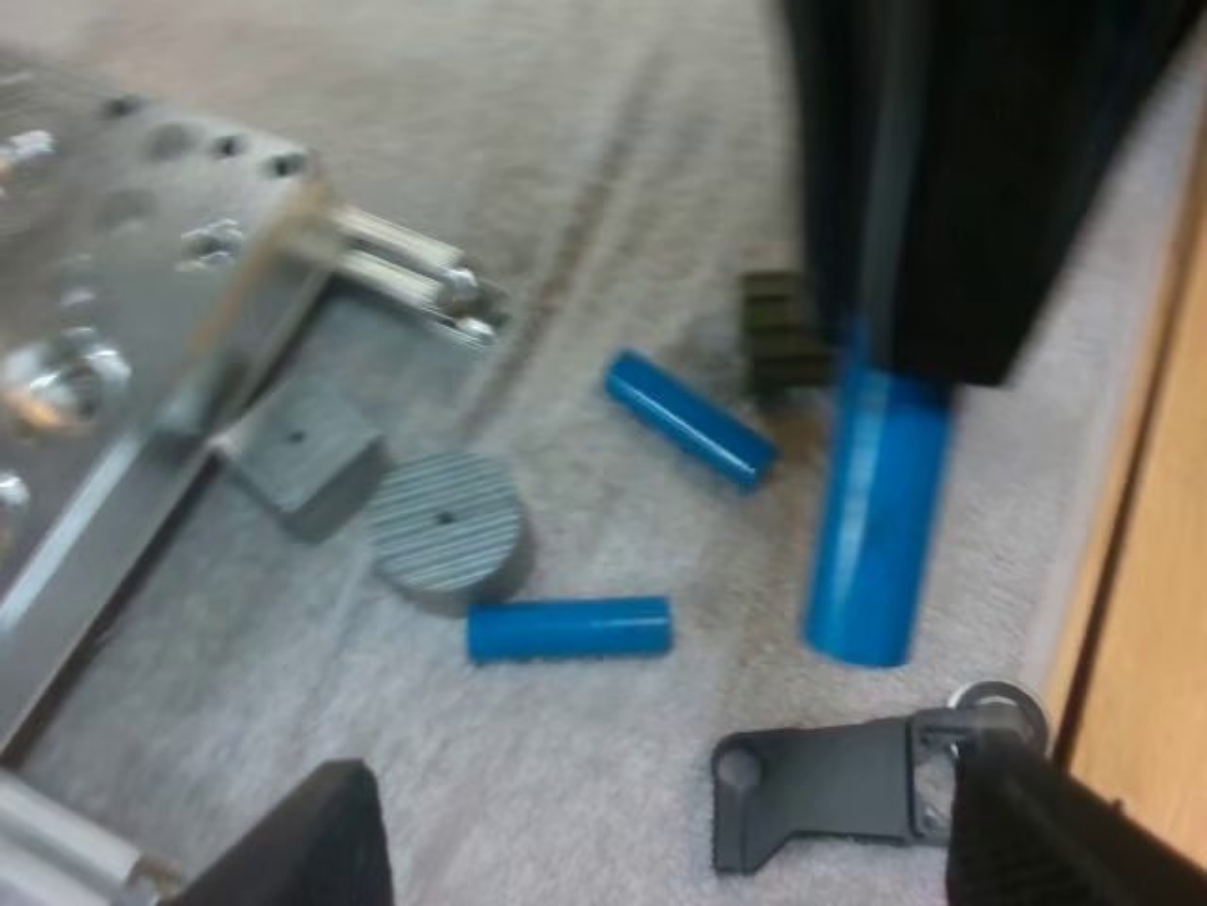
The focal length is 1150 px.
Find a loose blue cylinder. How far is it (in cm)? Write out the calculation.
Pixel: (570, 629)
Edges: (467, 633), (672, 624)
Span in the image = sqrt((672 - 467)^2 + (633 - 624)^2) = 205 px
Physical span ≈ 6.4 cm
Depth = focal length * physical span / span in the image = 1150 * 6.4 / 205 = 35.9 cm
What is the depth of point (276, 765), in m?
0.36
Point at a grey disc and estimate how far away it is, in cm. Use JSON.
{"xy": [449, 531], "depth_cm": 36.1}
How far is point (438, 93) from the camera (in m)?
0.47
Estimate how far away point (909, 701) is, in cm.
35.5
